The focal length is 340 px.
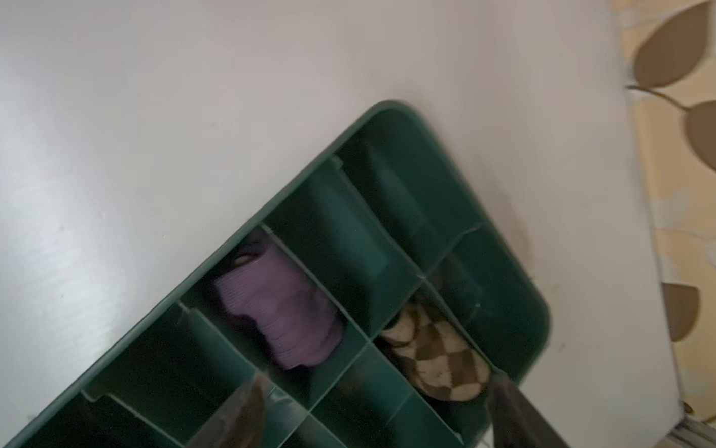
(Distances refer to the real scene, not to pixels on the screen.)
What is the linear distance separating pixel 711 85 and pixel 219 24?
0.522 m

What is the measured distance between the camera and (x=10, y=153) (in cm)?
23.2

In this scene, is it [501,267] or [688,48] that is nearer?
[501,267]

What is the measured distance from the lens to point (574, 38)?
0.380 meters

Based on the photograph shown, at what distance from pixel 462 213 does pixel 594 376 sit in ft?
1.099

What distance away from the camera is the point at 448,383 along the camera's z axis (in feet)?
0.913

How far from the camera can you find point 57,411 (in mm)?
181

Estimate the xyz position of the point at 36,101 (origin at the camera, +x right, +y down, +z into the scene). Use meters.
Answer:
(-0.211, -0.076, 0.233)

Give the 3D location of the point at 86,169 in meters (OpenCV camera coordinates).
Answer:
(-0.187, -0.036, 0.245)

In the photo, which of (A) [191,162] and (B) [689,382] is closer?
(A) [191,162]

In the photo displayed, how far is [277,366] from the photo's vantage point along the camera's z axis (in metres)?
0.252

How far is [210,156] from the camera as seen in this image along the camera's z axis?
26.9cm

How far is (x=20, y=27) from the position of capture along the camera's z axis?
22.6 cm

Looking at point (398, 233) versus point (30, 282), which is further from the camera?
point (398, 233)

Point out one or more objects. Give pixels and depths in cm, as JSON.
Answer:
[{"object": "purple ribbed sock", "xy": [284, 317], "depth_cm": 24.0}, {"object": "green divided tray", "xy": [352, 248], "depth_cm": 31.3}, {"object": "tan-and-brown argyle sock", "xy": [441, 353], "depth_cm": 27.4}]

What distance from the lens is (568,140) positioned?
0.389 m

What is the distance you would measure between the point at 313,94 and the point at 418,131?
10.7cm

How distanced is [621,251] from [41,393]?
59.9 centimetres
